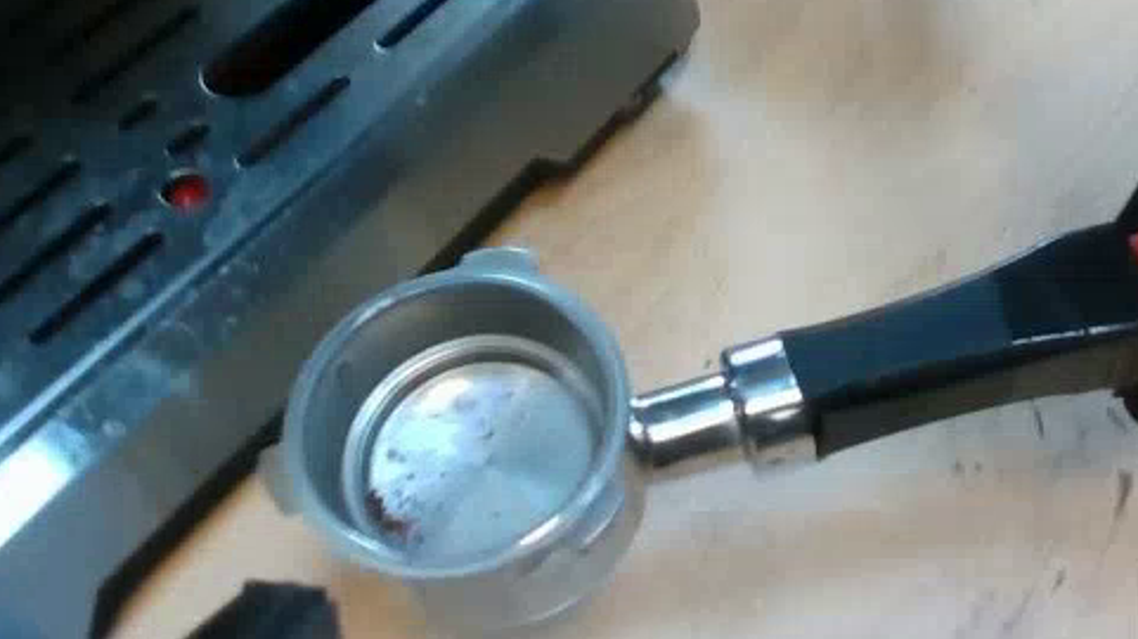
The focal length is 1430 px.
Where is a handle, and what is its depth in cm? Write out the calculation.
Location: (1065, 320)
Endpoints: (960, 282), (998, 403)
Span in the image = √((998 - 960)² + (403 - 282)²) = 127 px
Actual span ≈ 2.4 cm
Depth = focal length × actual span / span in the image = 1430 × 2.4 / 127 = 27.0 cm
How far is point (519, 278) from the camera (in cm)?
26.2
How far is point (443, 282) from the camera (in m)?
0.26
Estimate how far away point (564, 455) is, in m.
0.26
